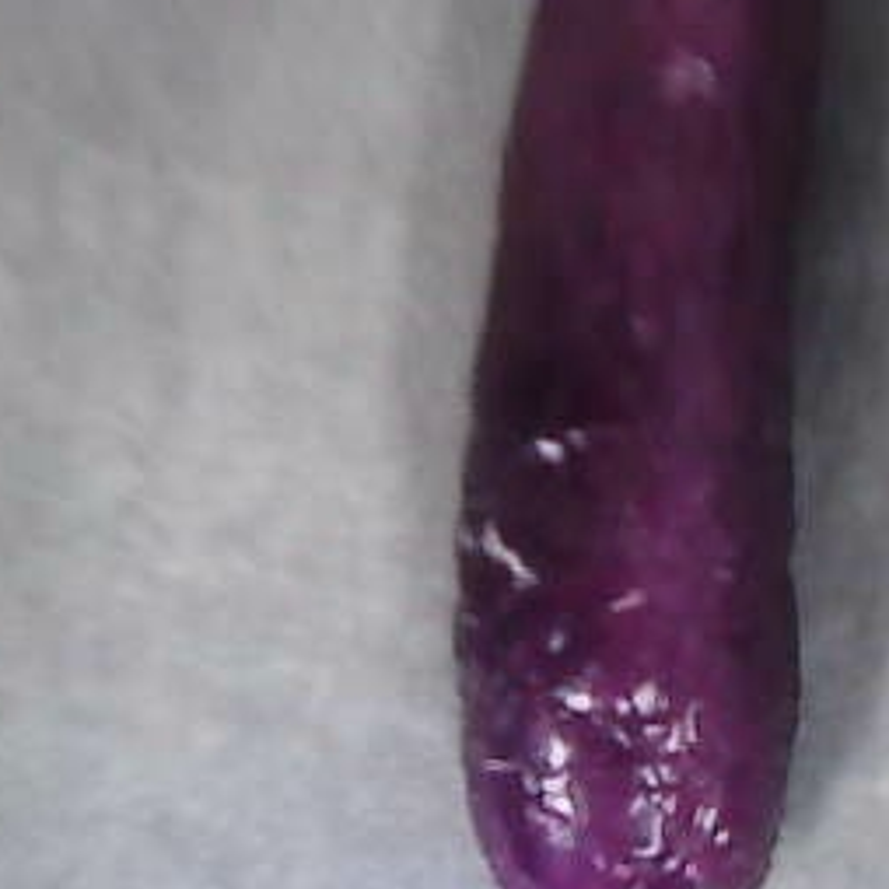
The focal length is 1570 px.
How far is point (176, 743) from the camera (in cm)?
23.3
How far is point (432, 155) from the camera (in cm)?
20.8
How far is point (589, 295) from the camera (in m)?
0.166
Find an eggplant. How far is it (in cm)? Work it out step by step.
Pixel: (645, 439)
Edge pixels: (477, 361), (788, 373)
Apparent size = √((788 - 477)² + (373 - 361)²) = 311 px
Real size ≈ 3.4 cm
Depth = focal length × real size / apparent size = 1570 × 3.4 / 311 = 17.2 cm
